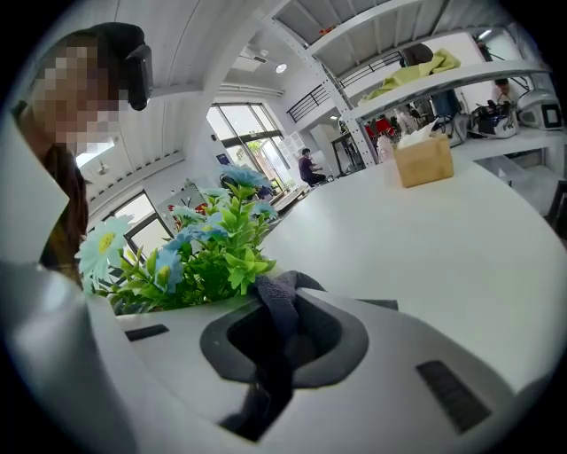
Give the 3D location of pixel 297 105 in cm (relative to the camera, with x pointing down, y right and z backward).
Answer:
(-582.4, 46.5, -540.0)

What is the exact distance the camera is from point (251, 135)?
461.2 cm

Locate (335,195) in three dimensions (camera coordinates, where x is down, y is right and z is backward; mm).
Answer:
(-99, 169, -457)

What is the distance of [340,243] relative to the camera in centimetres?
22.7

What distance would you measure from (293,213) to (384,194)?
34.6cm

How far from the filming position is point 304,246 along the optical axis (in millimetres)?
291

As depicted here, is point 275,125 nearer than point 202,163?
No

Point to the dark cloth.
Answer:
[273, 300]

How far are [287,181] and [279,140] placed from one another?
205.3 cm

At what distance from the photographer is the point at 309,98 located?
194.41 inches

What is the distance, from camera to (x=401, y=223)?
0.548 ft

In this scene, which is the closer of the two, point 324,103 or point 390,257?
point 390,257

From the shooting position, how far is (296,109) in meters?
5.586

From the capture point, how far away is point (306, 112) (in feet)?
18.038

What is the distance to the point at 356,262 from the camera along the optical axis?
16.7cm

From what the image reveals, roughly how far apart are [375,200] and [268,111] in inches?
291.83

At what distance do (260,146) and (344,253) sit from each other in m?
6.045
